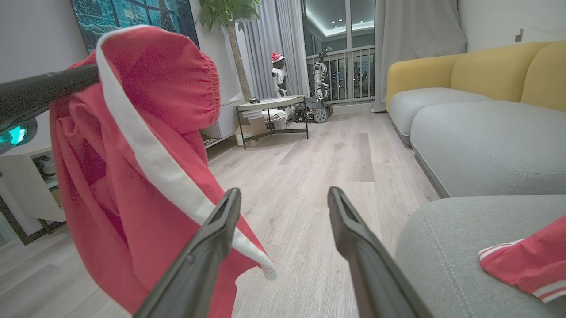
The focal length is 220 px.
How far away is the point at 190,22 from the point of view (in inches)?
89.81

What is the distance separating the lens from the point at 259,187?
4.736ft

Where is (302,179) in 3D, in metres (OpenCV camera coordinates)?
(0.130, 0.137, 1.474)

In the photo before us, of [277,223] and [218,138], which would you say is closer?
[277,223]

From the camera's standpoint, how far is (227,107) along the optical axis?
2.343m

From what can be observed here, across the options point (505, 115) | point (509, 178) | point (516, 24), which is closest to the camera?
point (509, 178)

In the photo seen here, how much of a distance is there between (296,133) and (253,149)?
0.639m

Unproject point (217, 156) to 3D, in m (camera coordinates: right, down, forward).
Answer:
(-0.672, -0.029, 2.270)

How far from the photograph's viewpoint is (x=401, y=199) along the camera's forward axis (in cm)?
110.0

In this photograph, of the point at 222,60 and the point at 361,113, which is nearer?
the point at 222,60

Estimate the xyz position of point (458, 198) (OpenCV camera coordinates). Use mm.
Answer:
(370, 83, 463)

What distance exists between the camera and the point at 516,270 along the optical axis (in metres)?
0.243

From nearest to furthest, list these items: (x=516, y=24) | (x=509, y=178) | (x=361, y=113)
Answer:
(x=509, y=178) → (x=516, y=24) → (x=361, y=113)

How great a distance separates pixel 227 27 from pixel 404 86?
2188 millimetres

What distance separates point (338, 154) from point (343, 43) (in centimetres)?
253.2

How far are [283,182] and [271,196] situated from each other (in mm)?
186

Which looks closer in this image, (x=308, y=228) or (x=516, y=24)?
(x=308, y=228)

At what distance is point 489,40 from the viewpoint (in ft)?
6.922

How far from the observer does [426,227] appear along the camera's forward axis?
40.5 centimetres

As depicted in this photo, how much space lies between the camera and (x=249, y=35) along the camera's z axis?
3.387 m

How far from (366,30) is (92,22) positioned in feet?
11.013

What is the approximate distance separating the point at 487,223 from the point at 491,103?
1.237 m

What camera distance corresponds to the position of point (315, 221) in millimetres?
1030
